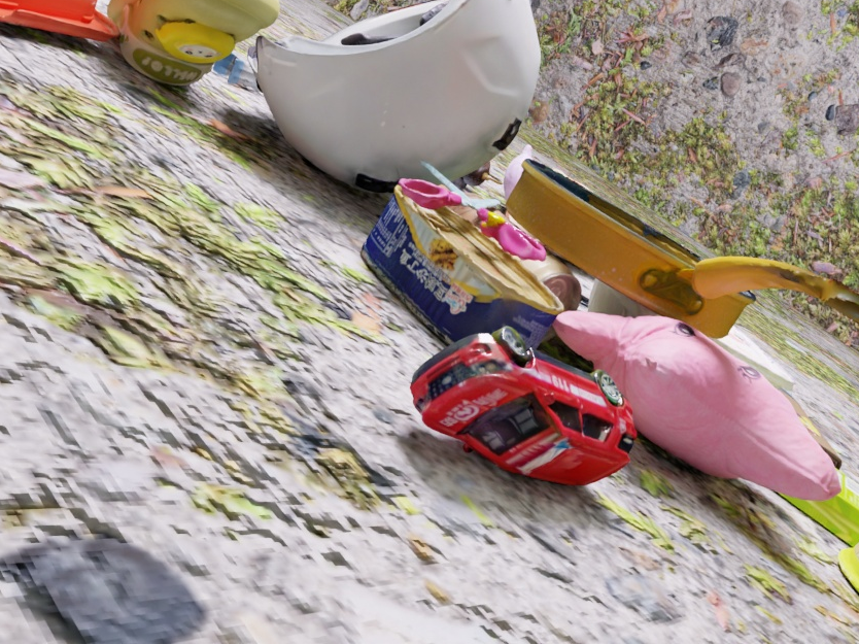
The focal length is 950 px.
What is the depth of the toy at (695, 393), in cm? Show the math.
Edges: (564, 312), (835, 495)
Actual size ≈ 20.0 cm
Size in pixels = √((835 - 564)² + (495 - 312)²) = 327 px
Depth = focal length · actual size / size in pixels = 950 · 20.0 / 327 = 58.1 cm
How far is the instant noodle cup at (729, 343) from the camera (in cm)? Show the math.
Edges: (589, 293), (790, 376)
Actual size ≈ 18.4 cm
Size in pixels = √((790 - 589)² + (376 - 293)²) = 217 px
Depth = focal length · actual size / size in pixels = 950 · 18.4 / 217 = 80.6 cm
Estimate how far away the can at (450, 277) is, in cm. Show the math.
Edges: (374, 225), (549, 329)
Actual size ≈ 12.4 cm
Size in pixels = √((549 - 374)² + (329 - 225)²) = 204 px
Depth = focal length · actual size / size in pixels = 950 · 12.4 / 204 = 57.7 cm
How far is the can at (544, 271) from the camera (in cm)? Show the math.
Edges: (467, 207), (546, 341)
Actual size ≈ 10.7 cm
Size in pixels = √((546 - 467)² + (341 - 207)²) = 156 px
Depth = focal length · actual size / size in pixels = 950 · 10.7 / 156 = 65.2 cm
